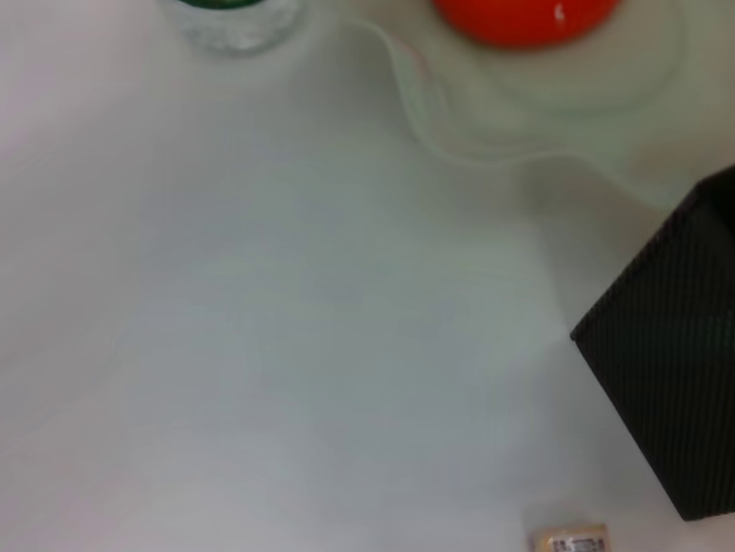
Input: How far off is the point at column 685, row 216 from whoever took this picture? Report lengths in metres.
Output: approx. 0.174 metres
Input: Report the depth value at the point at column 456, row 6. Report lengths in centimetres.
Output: approx. 29.4 centimetres
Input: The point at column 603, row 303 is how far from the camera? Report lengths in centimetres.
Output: approx. 23.0 centimetres
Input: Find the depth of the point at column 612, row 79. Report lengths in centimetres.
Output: approx. 30.5 centimetres
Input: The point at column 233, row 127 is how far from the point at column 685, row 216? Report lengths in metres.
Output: approx. 0.181 metres
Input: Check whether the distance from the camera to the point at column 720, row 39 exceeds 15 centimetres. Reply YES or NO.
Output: YES
